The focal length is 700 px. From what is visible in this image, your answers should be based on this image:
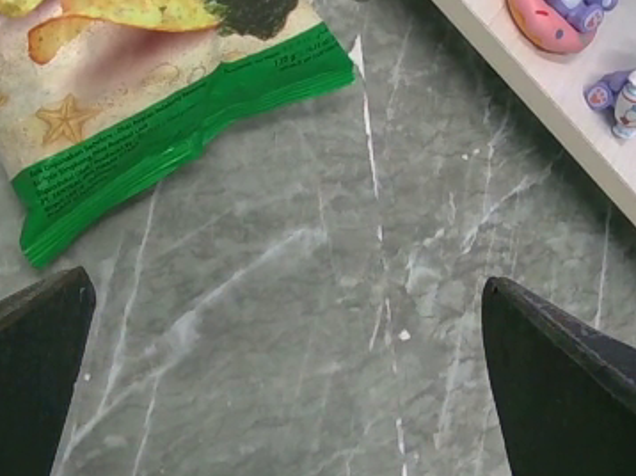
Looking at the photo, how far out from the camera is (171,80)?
0.28m

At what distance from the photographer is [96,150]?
0.27m

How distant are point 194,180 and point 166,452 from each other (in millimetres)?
125

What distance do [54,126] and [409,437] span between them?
23.1 cm

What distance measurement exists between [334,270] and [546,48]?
168 millimetres

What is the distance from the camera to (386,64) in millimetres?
411

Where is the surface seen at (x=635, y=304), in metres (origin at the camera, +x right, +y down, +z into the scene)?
(0.213, 0.045, 0.470)

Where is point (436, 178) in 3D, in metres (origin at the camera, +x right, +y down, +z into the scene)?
(0.070, -0.035, 0.410)

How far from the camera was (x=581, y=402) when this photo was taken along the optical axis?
0.314 ft

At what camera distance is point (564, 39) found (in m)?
0.37

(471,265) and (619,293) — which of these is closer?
(471,265)

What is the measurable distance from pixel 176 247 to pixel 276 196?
0.06 meters

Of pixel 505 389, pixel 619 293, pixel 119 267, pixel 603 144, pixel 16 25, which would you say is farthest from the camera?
pixel 619 293

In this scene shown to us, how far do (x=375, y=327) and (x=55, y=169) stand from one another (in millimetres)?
183

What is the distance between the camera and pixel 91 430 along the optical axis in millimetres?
291

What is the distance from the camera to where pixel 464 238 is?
16.17 inches

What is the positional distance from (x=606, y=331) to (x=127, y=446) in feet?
1.02

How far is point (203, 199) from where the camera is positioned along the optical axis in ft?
1.11

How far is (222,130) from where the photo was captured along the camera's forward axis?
33.0 cm

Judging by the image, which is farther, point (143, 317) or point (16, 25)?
point (143, 317)

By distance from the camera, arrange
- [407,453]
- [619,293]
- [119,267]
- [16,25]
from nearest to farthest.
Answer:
[16,25] → [119,267] → [407,453] → [619,293]

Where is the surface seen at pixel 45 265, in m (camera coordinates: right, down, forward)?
(-0.116, 0.012, 0.295)

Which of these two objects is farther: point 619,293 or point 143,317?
point 619,293
